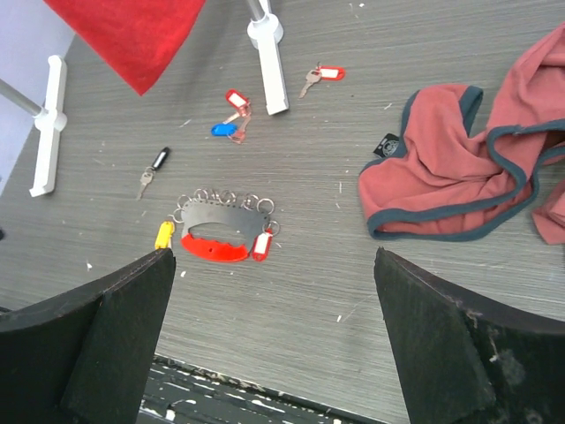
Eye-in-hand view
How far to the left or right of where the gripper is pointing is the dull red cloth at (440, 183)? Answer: Right by 0.19 m.
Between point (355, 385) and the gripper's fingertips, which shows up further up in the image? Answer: The gripper's fingertips.
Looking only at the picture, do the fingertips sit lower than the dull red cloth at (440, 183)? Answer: Yes.
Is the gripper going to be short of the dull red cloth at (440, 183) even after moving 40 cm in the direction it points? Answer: No.
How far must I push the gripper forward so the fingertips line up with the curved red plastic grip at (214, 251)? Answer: Approximately 0.20 m.
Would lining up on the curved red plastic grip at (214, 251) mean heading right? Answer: No.
